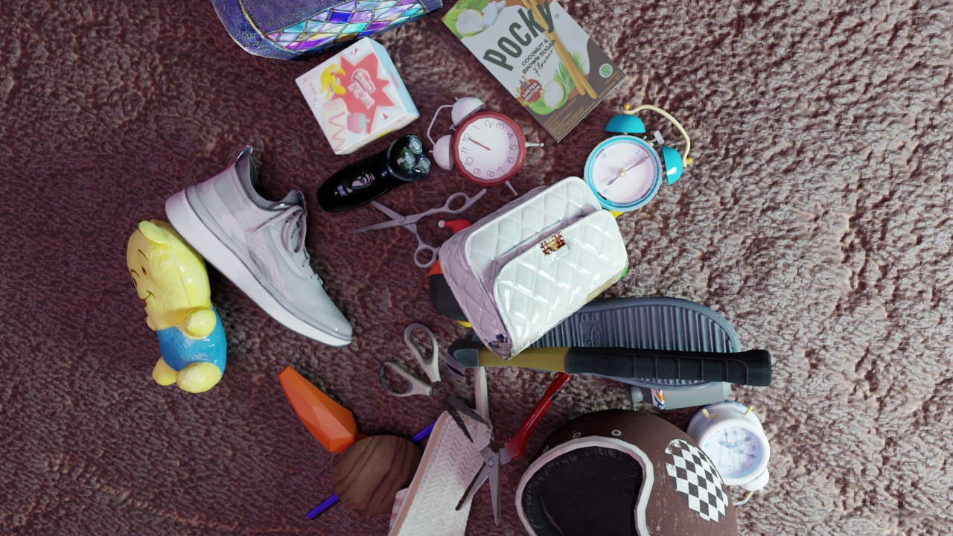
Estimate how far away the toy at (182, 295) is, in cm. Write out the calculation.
Edge pixels: (158, 220), (197, 393)
Actual size across the line of sight ≈ 21.2 cm
Size in pixels = √((197 - 158)² + (393 - 220)²) = 177 px
Focal length ≈ 680 px
Distance from the camera = focal length · actual size / size in pixels = 680 · 21.2 / 177 = 81.4 cm
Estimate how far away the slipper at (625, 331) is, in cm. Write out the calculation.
Edge pixels: (539, 339), (740, 351)
Actual size across the line of sight ≈ 23.0 cm
Size in pixels = √((740 - 539)² + (351 - 339)²) = 201 px
Distance from the camera = focal length · actual size / size in pixels = 680 · 23.0 / 201 = 77.8 cm
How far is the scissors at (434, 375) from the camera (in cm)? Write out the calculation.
Edge pixels: (404, 332), (473, 441)
Actual size across the line of sight ≈ 15.2 cm
Size in pixels = √((473 - 404)² + (441 - 332)²) = 129 px
Distance from the camera = focal length · actual size / size in pixels = 680 · 15.2 / 129 = 80.1 cm
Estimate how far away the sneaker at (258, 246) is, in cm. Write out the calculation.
Edge pixels: (185, 188), (352, 340)
Actual size across the line of sight ≈ 26.6 cm
Size in pixels = √((352 - 185)² + (340 - 188)²) = 226 px
Distance from the camera = focal length · actual size / size in pixels = 680 · 26.6 / 226 = 80.0 cm
